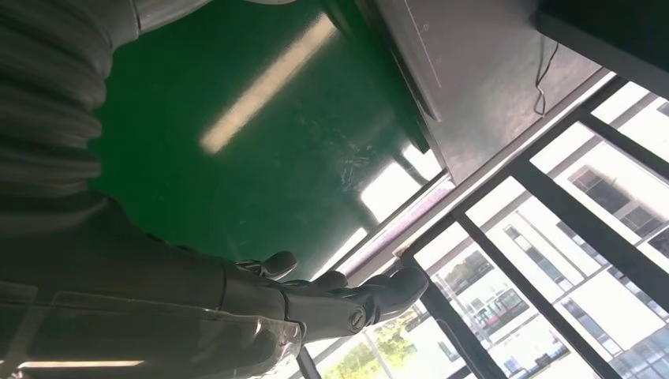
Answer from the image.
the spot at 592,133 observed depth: 210 cm
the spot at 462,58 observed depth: 36 cm
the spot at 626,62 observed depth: 32 cm
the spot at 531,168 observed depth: 218 cm
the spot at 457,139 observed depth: 54 cm
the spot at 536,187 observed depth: 215 cm
